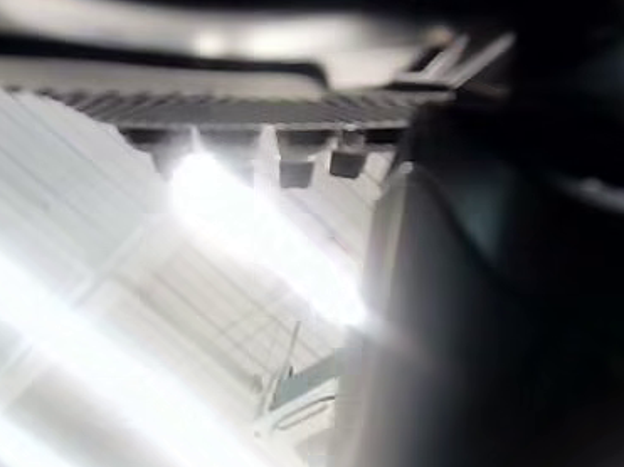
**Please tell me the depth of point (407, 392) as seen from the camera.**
0.059 m, roughly.

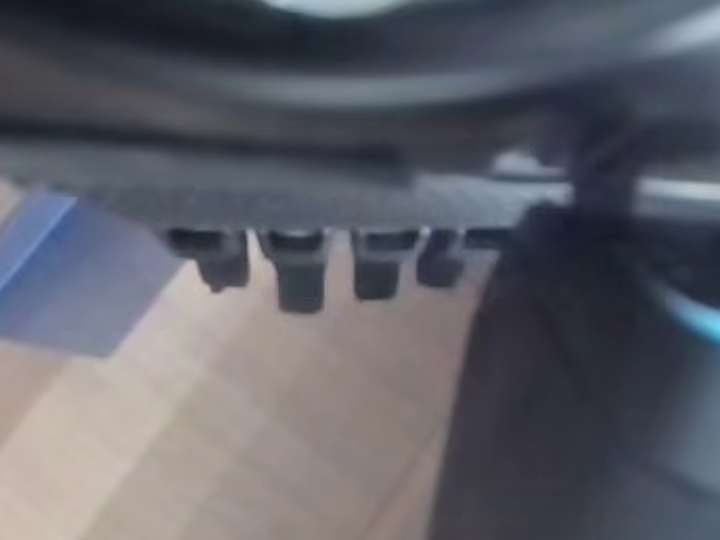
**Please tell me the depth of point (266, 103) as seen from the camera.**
0.051 m, roughly.

